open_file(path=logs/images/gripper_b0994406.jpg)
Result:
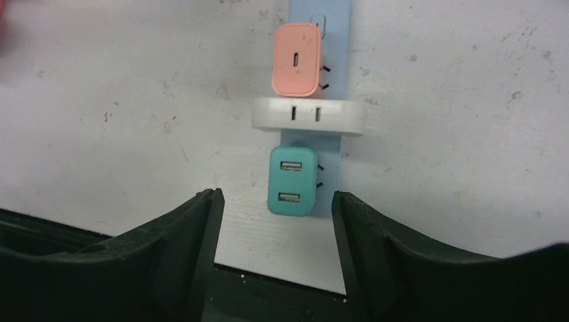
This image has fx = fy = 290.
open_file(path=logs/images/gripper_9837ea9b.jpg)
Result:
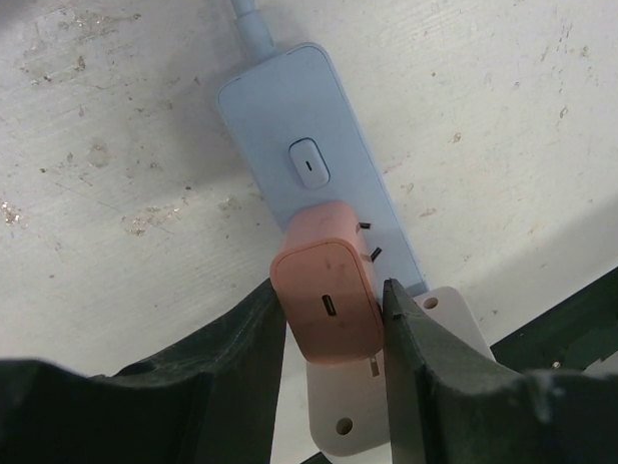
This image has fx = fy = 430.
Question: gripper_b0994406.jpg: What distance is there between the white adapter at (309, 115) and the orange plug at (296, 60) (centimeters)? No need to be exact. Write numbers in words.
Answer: Four centimetres.

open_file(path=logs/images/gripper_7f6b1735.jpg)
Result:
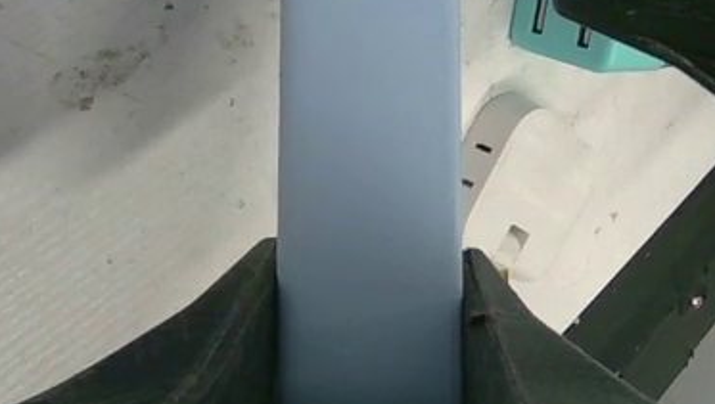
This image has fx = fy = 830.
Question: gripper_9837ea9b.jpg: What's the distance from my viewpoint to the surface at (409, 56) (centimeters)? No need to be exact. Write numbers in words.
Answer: Twenty centimetres.

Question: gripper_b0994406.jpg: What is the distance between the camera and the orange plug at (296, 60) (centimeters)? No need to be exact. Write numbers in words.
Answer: Seventeen centimetres.

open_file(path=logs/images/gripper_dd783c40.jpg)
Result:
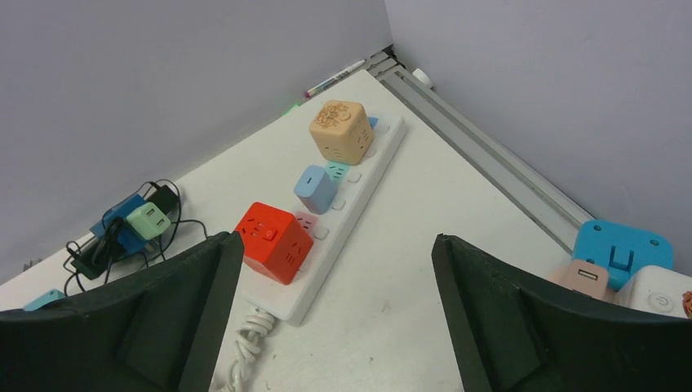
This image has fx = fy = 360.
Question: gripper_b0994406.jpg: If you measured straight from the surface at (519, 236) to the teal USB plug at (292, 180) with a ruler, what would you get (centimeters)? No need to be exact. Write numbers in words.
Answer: Eighteen centimetres.

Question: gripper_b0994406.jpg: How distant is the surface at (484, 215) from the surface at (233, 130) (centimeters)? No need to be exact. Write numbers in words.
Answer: Twenty-one centimetres.

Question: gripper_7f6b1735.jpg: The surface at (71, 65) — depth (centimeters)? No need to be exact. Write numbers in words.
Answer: Eighteen centimetres.

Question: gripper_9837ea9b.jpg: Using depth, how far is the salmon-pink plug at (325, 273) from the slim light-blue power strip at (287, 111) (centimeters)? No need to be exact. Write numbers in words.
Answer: Six centimetres.

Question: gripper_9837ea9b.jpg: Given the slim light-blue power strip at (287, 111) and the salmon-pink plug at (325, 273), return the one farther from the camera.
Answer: The slim light-blue power strip.

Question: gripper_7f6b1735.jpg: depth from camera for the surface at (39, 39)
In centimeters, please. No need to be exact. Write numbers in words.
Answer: Seventeen centimetres.

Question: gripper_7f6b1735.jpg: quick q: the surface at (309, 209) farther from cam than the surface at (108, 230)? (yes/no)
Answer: No.

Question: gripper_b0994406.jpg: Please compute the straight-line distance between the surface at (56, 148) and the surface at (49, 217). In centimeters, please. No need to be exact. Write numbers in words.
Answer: Seven centimetres.

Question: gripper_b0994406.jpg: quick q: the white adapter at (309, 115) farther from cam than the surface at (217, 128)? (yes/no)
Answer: No.

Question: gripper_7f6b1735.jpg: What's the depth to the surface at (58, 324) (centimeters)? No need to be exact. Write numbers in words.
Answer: Twenty centimetres.

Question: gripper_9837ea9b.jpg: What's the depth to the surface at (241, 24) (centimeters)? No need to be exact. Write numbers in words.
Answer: Sixteen centimetres.

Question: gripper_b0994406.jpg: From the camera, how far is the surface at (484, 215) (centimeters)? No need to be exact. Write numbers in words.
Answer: Twenty-two centimetres.

